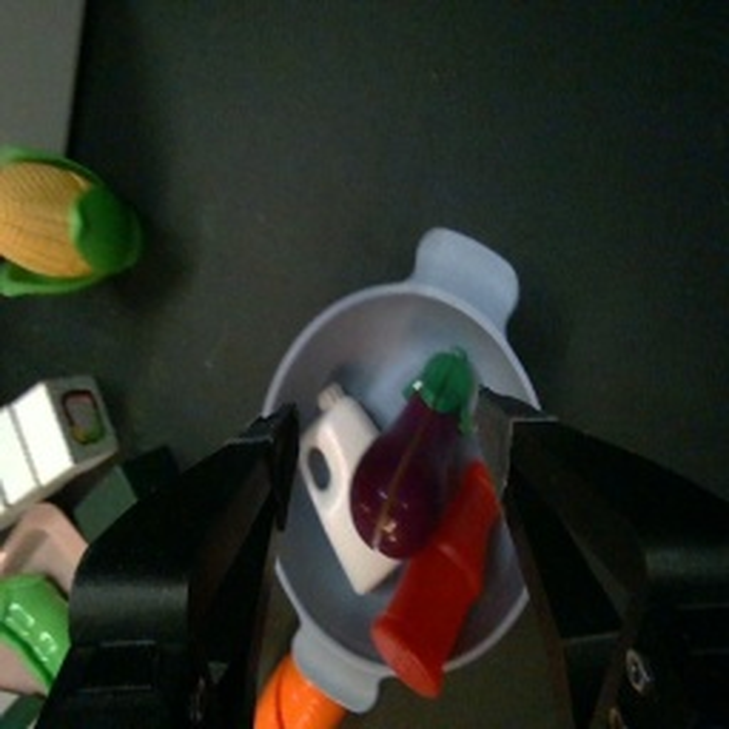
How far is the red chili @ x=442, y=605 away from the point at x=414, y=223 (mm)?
Best guess: 128 millimetres.
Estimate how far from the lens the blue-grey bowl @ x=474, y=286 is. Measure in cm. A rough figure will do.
About 20 centimetres.
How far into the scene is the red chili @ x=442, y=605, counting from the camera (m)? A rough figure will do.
Depth: 0.17 metres.
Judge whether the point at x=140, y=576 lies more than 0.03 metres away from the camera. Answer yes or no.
Yes
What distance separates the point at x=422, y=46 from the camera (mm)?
Depth: 211 millimetres.
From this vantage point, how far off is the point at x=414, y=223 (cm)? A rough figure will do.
Roughly 22 centimetres.
